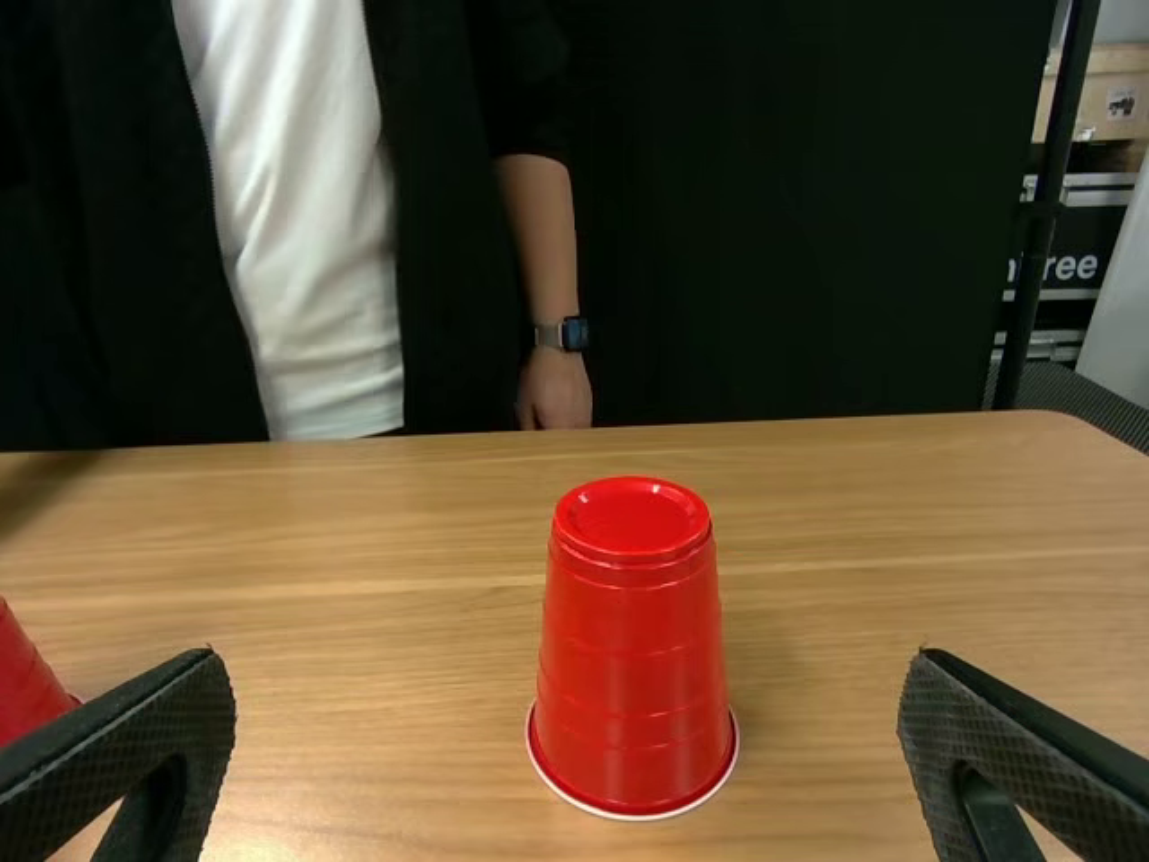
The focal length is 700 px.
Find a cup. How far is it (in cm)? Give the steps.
Pixel: (632, 731)
Edges: (631, 478), (631, 819)
Apparent span = 819 - 478 = 341 px
Physical span: about 13.9 cm
Depth = focal length * physical span / apparent span = 700 * 13.9 / 341 = 28.5 cm
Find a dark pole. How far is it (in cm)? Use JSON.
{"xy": [1074, 76], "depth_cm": 94.2}
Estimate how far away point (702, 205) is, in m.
0.822
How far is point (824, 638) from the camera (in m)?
0.370
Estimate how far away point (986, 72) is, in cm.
80.5
